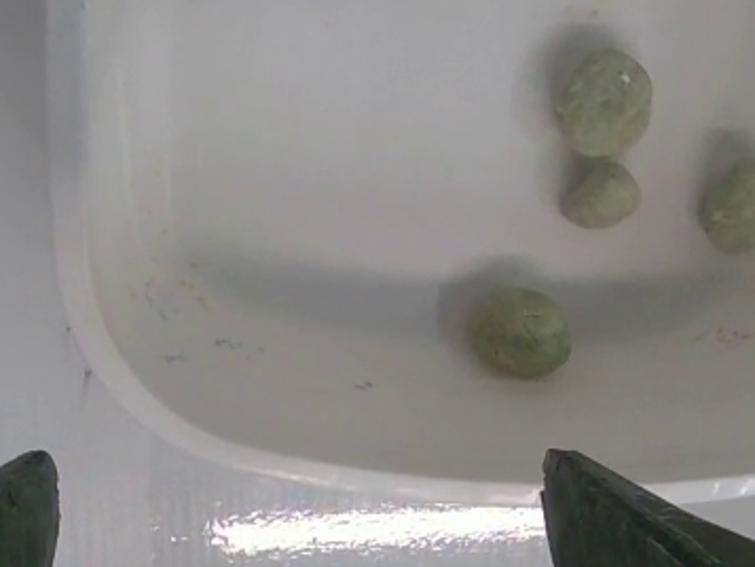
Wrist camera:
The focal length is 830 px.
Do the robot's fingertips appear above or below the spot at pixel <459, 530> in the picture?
In the picture, the robot's fingertips are above the spot at pixel <459, 530>.
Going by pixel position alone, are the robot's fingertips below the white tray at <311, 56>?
Yes.
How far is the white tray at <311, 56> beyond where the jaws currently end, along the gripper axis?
16.9 cm or so.
